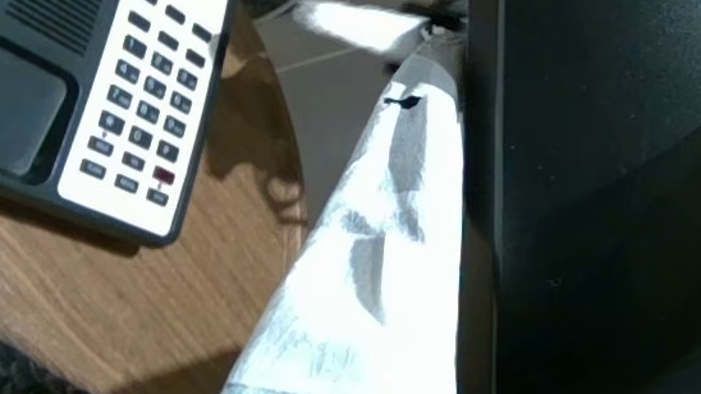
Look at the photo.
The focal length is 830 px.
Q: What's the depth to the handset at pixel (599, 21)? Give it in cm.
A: 9.1 cm
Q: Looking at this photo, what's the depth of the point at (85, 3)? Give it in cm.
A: 45.6 cm
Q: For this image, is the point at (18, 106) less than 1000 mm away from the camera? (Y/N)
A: Y
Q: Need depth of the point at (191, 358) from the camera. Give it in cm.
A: 54.8 cm
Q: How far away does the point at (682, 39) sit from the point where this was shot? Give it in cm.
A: 9.1 cm
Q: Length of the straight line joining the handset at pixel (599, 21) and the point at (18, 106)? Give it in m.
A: 0.387 m
